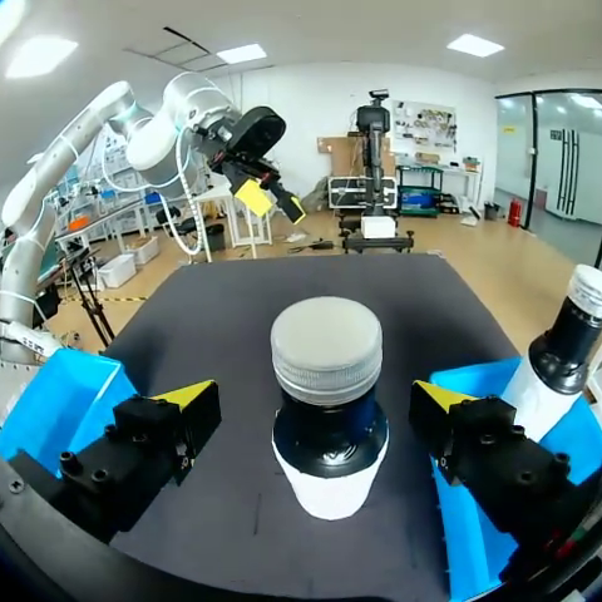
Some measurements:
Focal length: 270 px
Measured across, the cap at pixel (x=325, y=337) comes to 36 mm.
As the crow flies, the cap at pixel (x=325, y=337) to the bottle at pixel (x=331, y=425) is 37 mm.
